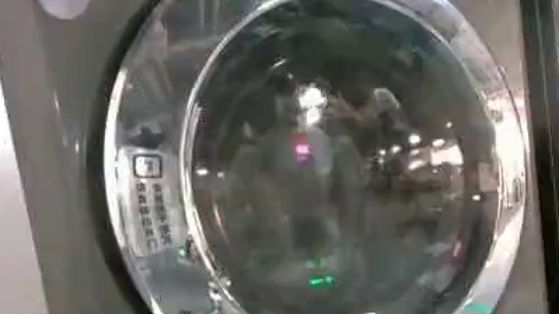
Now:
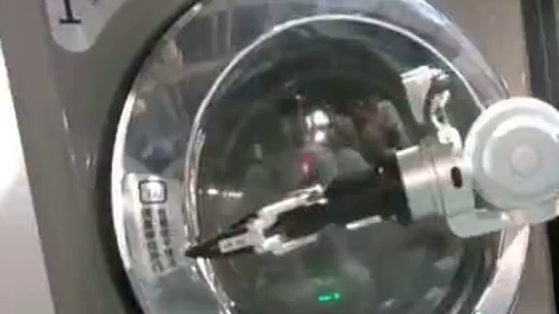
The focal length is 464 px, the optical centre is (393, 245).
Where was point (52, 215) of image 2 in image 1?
[41, 191]
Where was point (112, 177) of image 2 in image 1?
[105, 151]
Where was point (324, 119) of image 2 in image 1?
[318, 100]
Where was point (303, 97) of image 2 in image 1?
[296, 77]
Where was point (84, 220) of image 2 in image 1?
[75, 197]
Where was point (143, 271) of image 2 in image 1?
[138, 248]
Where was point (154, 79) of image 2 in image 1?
[148, 52]
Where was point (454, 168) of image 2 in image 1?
moved
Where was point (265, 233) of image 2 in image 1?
moved
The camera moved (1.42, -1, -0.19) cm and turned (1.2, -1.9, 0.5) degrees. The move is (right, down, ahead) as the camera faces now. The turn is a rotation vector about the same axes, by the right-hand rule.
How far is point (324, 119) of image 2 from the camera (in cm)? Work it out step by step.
Match in image 1: (318, 100)
Lens distortion: small
Corrected for the turn = (318, 100) rotated by (-1.2, 1.9, -0.5) degrees = (333, 112)
Parallax in x = 333 - 324 = 9 px, too small to triangulate
Depth by eye ≈ 59.6 cm
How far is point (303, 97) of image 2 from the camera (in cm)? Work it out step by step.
Match in image 1: (296, 77)
Lens distortion: small
Corrected for the turn = (296, 77) rotated by (-1.2, 1.9, -0.5) degrees = (311, 90)
Parallax in x = 311 - 303 = 8 px, too small to triangulate
Depth by eye ≈ 58.7 cm
